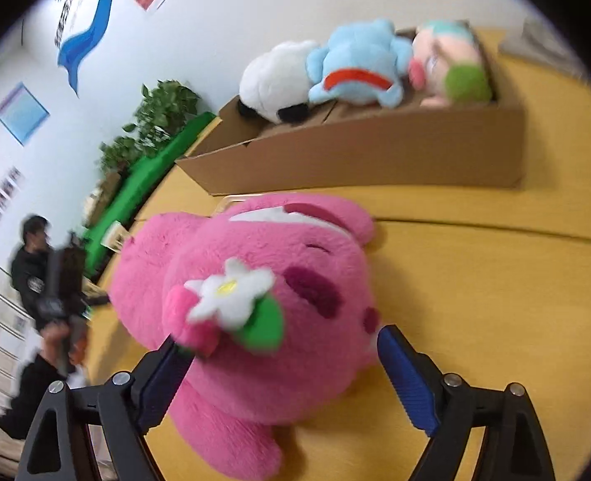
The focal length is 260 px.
**Question:** Depth-wise, how much farther is the spot at pixel 303,106 than the spot at pixel 487,158? (in m)
**Answer:** 0.237 m

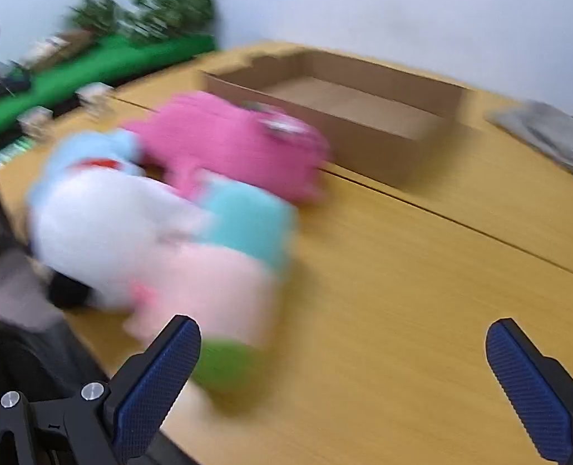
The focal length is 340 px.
**Question:** Depth-wise, how much farther is the spot at pixel 407,239 than the spot at pixel 320,434? (in m)
**Answer:** 0.158 m

